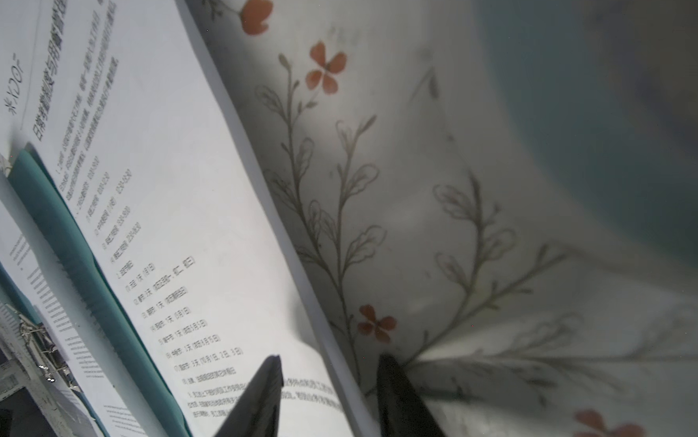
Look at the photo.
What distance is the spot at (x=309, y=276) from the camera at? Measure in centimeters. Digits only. 9.7
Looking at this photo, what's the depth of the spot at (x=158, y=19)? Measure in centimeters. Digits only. 8.0
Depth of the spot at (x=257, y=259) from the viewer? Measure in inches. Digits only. 3.9
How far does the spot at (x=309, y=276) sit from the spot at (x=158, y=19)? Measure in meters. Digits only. 0.093
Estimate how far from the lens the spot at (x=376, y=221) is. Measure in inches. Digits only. 3.1
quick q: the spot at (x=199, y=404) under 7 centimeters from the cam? No
